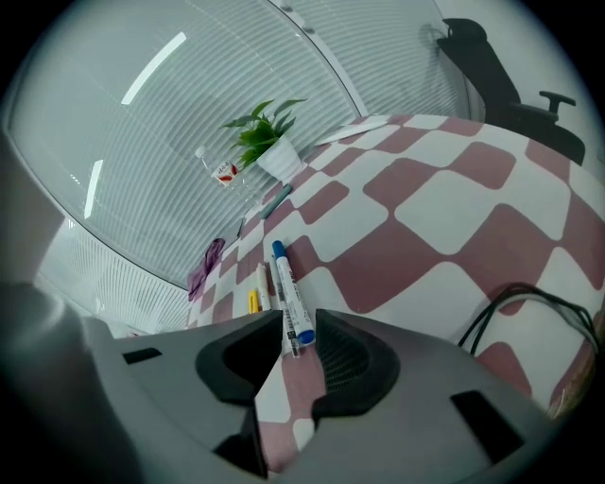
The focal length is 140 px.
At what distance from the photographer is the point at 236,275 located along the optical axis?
0.28 meters

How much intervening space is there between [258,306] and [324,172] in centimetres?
27.1

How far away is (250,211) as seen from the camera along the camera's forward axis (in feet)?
1.47

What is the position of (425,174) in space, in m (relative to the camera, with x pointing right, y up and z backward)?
(0.146, 0.076, -0.126)

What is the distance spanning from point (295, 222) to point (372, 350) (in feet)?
0.69

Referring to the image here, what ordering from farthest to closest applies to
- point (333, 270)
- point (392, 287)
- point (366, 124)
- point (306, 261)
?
point (366, 124) → point (306, 261) → point (333, 270) → point (392, 287)

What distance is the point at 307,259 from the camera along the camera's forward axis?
17.6 centimetres

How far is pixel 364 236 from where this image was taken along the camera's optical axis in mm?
142

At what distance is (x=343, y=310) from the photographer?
0.12 metres

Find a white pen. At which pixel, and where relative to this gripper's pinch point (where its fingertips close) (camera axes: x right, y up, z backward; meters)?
(261, 284), offset (-0.049, -0.010, -0.085)

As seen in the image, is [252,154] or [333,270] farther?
[252,154]

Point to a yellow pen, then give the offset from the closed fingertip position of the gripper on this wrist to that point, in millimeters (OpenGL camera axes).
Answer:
[252, 302], offset (-61, -37, -80)

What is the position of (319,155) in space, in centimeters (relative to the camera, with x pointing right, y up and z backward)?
(5.0, 22.3, -34.3)

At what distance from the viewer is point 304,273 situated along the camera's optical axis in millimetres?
167

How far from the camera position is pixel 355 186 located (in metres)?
0.19

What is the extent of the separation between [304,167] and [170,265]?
0.70m

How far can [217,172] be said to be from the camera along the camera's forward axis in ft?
1.04

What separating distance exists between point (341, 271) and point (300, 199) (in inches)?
7.11

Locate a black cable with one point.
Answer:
[517,287]

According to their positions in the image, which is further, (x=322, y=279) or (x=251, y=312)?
(x=251, y=312)

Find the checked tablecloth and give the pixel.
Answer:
[443, 218]

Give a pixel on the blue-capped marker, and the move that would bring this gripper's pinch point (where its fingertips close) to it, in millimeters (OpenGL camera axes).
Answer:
(285, 284), offset (-10, 3, -49)
